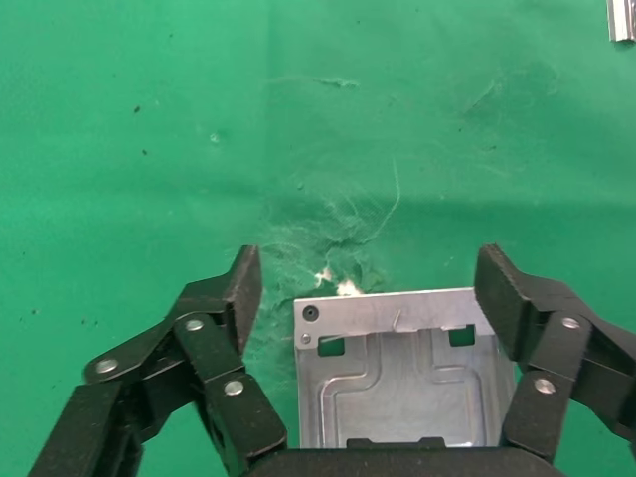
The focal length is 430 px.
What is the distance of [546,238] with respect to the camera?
0.749 ft

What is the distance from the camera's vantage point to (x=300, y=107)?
0.781 feet

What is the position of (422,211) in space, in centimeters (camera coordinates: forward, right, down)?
(22.8, 5.6, -1.5)

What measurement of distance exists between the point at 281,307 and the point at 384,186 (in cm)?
8.3

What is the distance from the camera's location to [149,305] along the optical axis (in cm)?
22.3

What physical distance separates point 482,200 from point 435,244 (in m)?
0.036

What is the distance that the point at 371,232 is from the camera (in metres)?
0.226

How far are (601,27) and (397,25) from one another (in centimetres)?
11.9

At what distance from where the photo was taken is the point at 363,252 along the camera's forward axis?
0.733ft

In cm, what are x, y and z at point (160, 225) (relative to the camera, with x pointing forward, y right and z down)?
(23.1, -8.1, -0.7)

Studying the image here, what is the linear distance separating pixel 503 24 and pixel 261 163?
0.521 ft

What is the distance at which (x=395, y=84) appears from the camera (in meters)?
0.239

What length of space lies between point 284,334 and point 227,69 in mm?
145

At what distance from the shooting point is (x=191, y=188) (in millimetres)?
233

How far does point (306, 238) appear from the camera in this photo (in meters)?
0.226

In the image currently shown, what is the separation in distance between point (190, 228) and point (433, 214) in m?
0.128

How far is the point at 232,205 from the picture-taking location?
0.232 metres

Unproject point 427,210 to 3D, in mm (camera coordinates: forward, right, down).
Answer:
(229, 59, -15)
